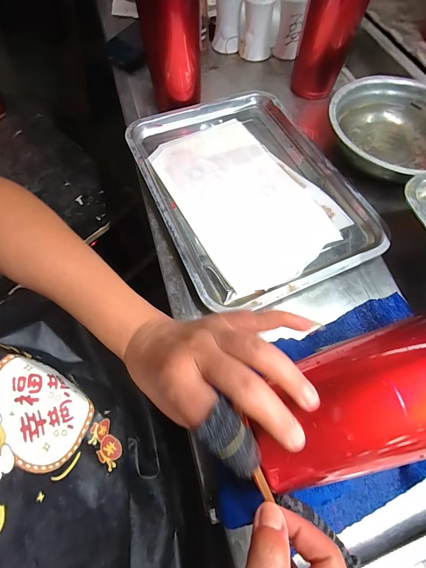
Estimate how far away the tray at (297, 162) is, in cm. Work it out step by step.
Edge pixels: (211, 102), (299, 292)
Real span ≈ 29.0 cm
Span in pixels = sqrt((299 - 211)^2 + (292 - 102)^2) = 209 px
Focal length ≈ 280 px
Depth = focal length * real span / span in pixels = 280 * 29.0 / 209 = 38.9 cm
